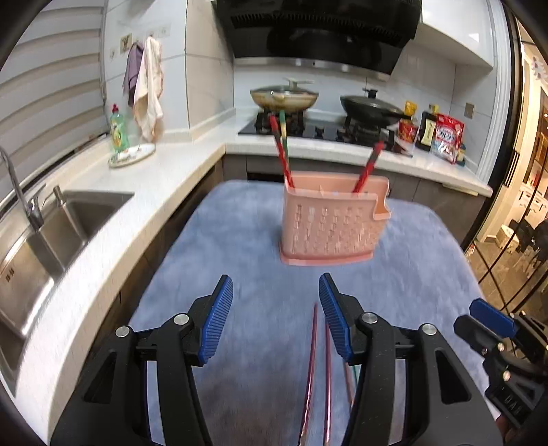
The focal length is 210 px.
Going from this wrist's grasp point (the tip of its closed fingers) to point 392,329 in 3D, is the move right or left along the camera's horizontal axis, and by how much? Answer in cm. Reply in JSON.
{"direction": "right", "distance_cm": 4.7}

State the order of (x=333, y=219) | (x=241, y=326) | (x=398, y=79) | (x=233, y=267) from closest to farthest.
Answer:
(x=241, y=326) → (x=333, y=219) → (x=233, y=267) → (x=398, y=79)

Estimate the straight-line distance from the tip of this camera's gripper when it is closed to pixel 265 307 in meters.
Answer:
0.196

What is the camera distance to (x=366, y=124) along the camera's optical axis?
2.800 ft

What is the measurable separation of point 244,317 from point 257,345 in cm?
4.8

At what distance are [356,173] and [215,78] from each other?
78.8 cm

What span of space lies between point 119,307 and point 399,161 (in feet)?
3.090

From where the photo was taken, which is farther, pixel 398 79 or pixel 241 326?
pixel 398 79

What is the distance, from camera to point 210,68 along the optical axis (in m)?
0.736

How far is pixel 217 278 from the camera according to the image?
33.8 cm

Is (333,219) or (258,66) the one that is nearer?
(333,219)

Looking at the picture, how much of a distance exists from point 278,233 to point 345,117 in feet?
3.335

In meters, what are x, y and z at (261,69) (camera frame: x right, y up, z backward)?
(-0.078, 0.903, -1.002)

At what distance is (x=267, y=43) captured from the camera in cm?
81.1

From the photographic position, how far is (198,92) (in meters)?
0.700

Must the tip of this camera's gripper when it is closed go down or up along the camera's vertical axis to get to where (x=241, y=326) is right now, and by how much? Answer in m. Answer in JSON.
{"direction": "down", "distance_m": 0.115}

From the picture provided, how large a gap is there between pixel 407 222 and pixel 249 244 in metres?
0.417

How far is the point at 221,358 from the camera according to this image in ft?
0.763

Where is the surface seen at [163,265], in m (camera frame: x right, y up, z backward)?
(-0.210, -0.080, -0.351)

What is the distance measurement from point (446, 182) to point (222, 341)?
0.982 meters

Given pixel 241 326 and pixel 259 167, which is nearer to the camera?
pixel 241 326

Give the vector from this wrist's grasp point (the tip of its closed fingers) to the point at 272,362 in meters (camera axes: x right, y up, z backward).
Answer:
(-0.003, -0.150, -0.104)

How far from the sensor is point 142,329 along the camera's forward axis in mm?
245

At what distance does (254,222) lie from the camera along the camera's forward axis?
1.510 feet

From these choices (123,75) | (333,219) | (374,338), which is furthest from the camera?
(123,75)

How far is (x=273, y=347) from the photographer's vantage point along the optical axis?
0.827ft

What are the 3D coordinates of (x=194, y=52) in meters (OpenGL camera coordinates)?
(-0.308, 0.653, -0.570)
